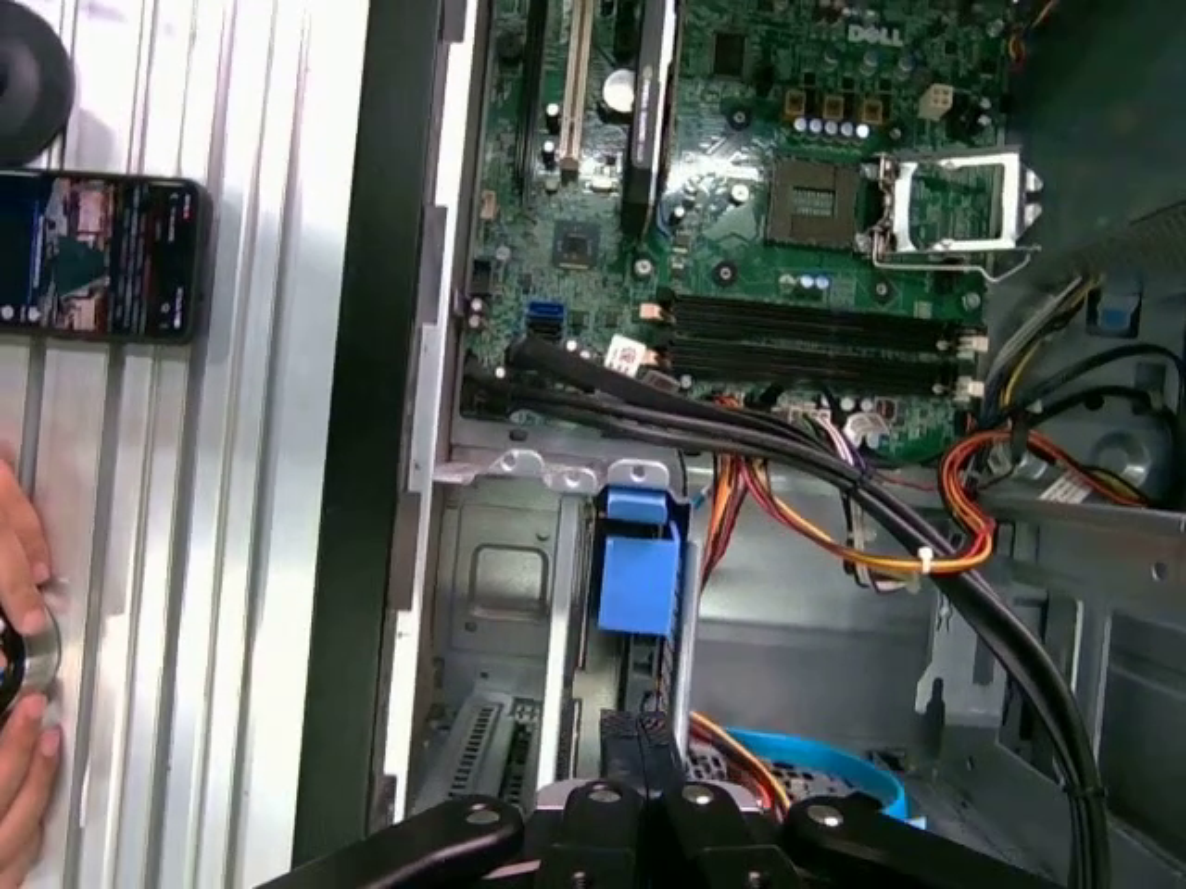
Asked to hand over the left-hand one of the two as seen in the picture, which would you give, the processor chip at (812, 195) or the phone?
The phone.
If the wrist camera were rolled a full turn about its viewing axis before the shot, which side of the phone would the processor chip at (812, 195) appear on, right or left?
Right.
